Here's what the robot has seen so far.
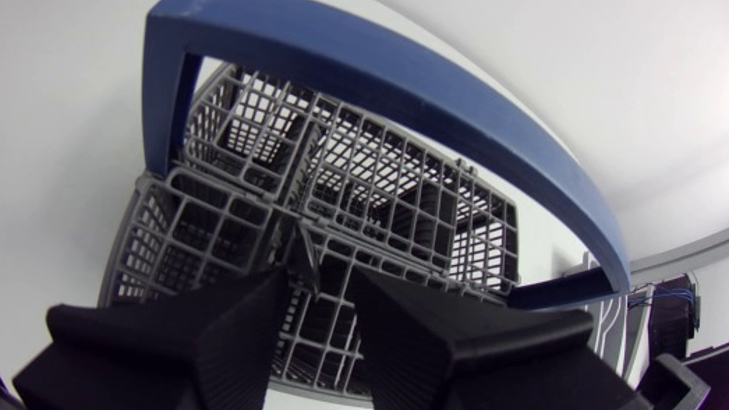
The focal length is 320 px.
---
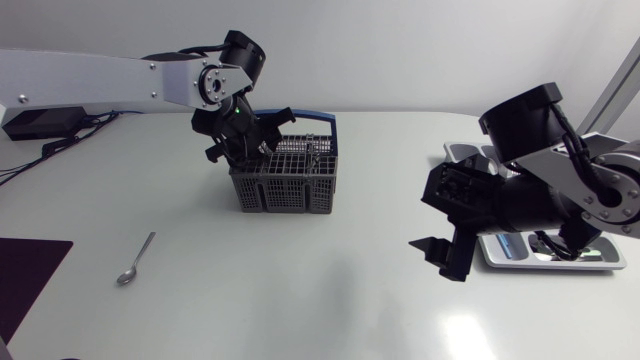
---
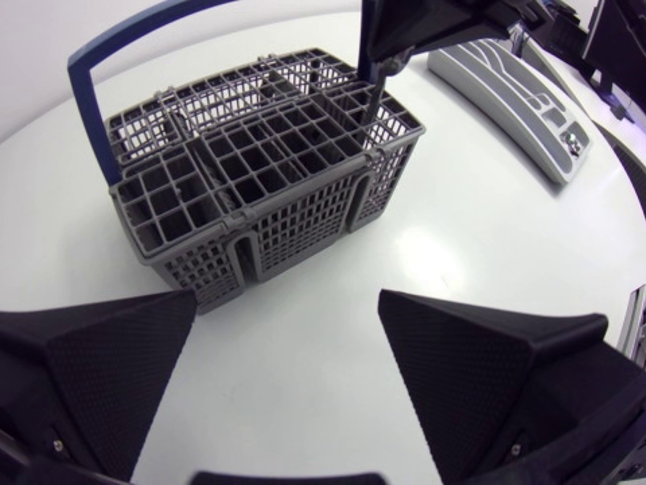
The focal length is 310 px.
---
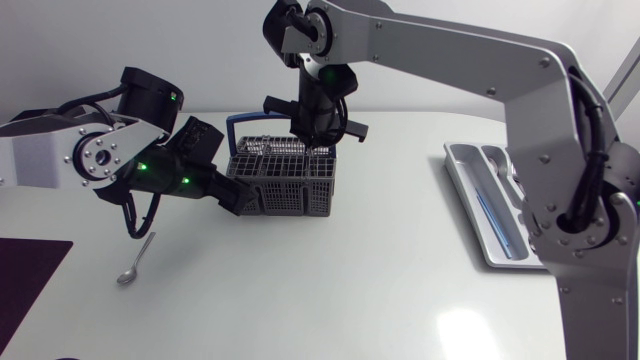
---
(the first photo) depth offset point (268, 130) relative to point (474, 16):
-287 millimetres
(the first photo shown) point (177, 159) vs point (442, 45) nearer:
Point (177, 159)
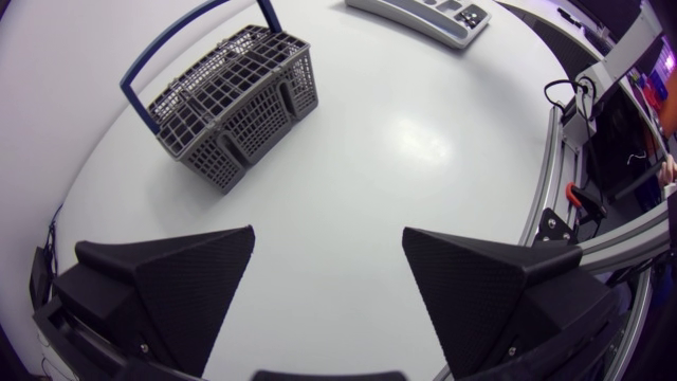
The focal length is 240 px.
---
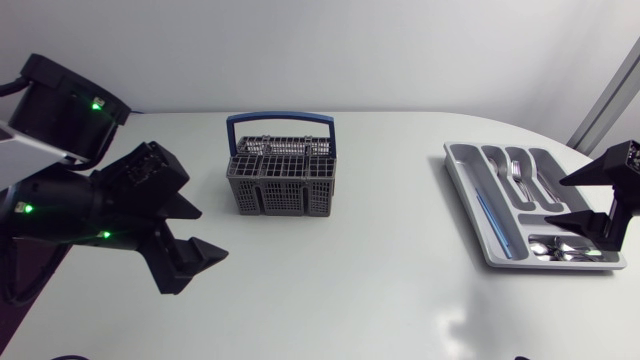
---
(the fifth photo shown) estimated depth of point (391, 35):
458 millimetres
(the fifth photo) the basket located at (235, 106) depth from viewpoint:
248 millimetres
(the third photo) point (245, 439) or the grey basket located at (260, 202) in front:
The grey basket located at (260, 202)
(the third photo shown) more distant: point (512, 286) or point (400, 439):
Point (512, 286)
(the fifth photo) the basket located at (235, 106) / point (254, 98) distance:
29 millimetres
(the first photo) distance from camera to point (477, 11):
417 millimetres
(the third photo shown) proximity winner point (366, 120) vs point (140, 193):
Point (140, 193)
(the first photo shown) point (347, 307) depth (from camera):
135 millimetres
